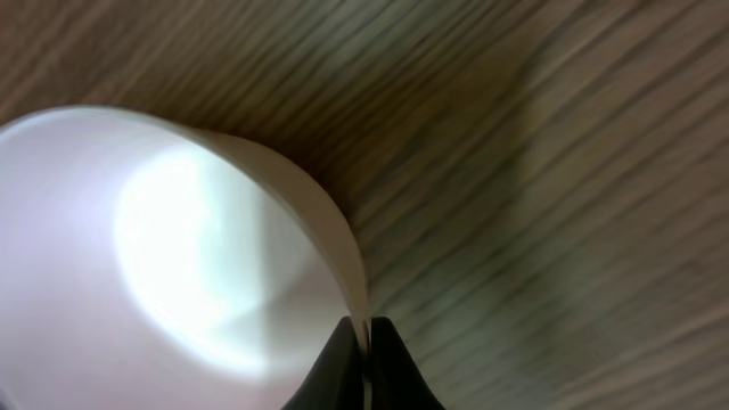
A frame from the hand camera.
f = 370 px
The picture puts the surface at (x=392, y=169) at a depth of 124 mm.
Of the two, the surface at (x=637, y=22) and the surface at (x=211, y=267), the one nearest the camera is the surface at (x=637, y=22).
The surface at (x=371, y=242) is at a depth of 133 mm.
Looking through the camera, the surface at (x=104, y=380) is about 126 mm away.
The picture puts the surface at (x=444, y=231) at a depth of 130 mm.
